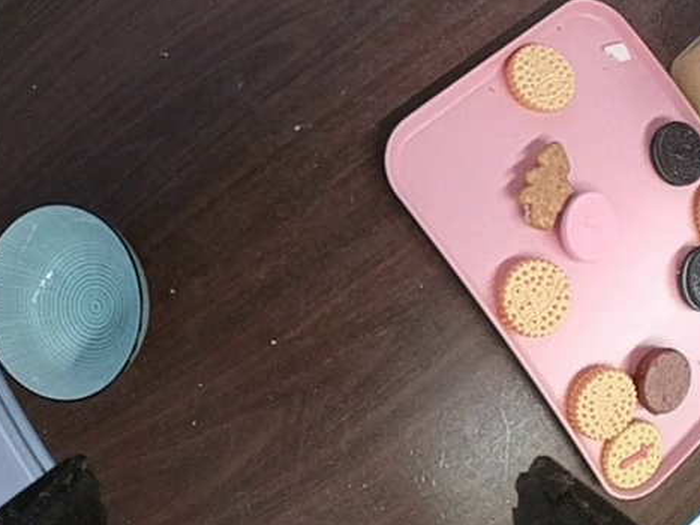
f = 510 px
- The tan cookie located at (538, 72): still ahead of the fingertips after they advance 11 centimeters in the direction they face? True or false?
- True
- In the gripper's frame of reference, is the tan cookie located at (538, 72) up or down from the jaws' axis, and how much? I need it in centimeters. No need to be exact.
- The up/down offset of the tan cookie located at (538, 72) from the tool axis, in the gripper frame, is 6 centimeters up.
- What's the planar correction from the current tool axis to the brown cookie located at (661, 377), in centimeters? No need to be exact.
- To line the gripper up with the brown cookie located at (661, 377) in its own frame, it should move 23 centimeters right and 11 centimeters down.
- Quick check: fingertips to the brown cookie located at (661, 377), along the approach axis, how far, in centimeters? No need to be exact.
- The gripper's remaining advance to be level with the brown cookie located at (661, 377) is 14 centimeters.
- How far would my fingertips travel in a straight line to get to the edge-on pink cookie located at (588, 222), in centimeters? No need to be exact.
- From the fingertips, the distance to the edge-on pink cookie located at (588, 222) comes to 27 centimeters.
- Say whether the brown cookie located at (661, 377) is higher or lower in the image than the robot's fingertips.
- The brown cookie located at (661, 377) is higher in the image.
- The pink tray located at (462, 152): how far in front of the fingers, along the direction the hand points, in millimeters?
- Only counting the approach direction, the pink tray located at (462, 152) is forward of the fingertip plane by 235 millimeters.
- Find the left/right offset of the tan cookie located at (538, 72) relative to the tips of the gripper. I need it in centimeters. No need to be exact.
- The lateral shift required before the jaws line up with the tan cookie located at (538, 72) is 15 centimeters right.
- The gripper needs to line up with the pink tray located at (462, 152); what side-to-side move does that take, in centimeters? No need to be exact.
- Measured left/right from the fingertips, the pink tray located at (462, 152) sits 10 centimeters right.
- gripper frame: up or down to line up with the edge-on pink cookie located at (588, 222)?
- In gripper coordinates, the vertical direction toward the edge-on pink cookie located at (588, 222) is down.
